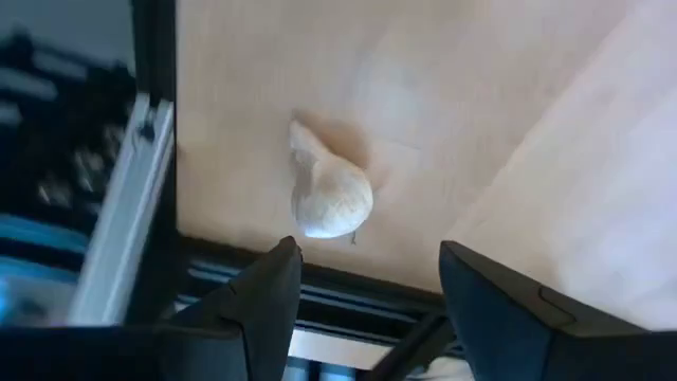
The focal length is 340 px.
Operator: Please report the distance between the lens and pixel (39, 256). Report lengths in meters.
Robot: 0.240
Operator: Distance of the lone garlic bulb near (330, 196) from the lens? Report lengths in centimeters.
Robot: 17.7
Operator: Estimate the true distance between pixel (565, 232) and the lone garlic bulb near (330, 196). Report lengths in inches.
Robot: 6.8
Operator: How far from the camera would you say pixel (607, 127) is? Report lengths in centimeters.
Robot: 17.8
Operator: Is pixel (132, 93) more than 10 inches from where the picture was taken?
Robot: nope
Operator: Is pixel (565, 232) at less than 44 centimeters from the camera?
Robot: yep
